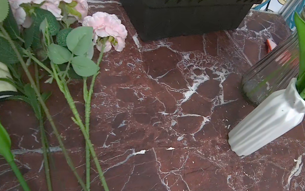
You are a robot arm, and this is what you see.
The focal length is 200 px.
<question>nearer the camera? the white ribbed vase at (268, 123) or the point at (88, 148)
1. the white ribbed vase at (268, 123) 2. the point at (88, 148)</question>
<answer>1. the white ribbed vase at (268, 123)</answer>
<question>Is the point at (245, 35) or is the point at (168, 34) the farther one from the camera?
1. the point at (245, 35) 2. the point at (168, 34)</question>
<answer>1. the point at (245, 35)</answer>
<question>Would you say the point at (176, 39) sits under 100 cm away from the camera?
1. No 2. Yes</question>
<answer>2. Yes</answer>
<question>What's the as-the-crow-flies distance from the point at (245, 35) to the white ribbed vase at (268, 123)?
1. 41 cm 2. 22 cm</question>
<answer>1. 41 cm</answer>
